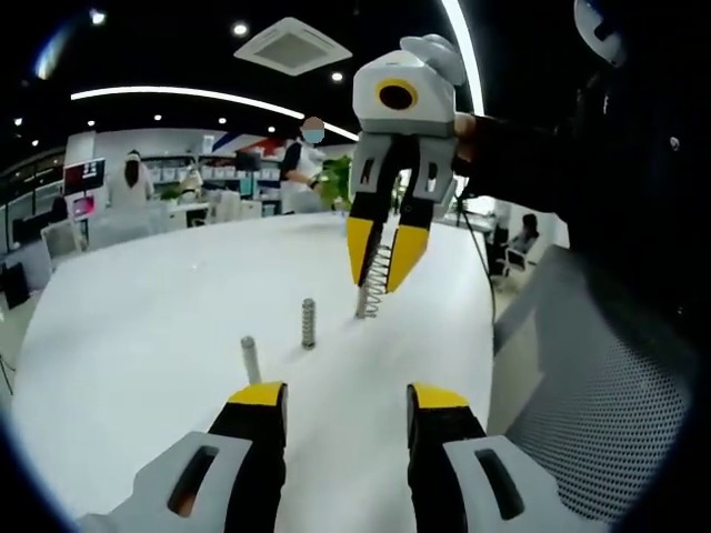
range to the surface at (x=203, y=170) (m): 3.7
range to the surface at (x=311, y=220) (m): 1.3
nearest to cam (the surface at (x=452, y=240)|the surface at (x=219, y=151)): surface at (x=452, y=240)
